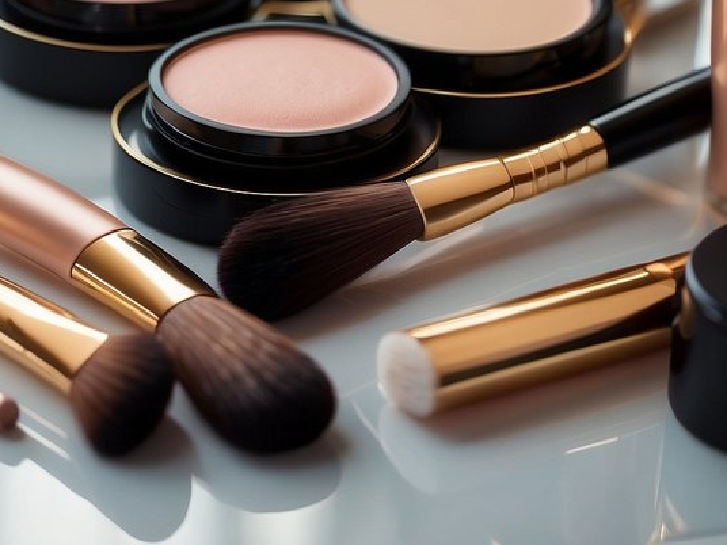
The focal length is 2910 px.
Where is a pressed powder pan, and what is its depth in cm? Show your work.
Pixel: (262, 125)
Edges: (117, 153), (410, 95)
Apparent size = sqrt((410 - 117)**2 + (153 - 95)**2) = 299 px
True size ~ 5.5 cm
Depth = focal length * true size / apparent size = 2910 * 5.5 / 299 = 53.5 cm
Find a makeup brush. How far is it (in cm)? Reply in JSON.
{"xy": [2, 206], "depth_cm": 53.0}
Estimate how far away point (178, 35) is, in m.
0.575
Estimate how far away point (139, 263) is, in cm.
50.8
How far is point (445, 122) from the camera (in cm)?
55.8
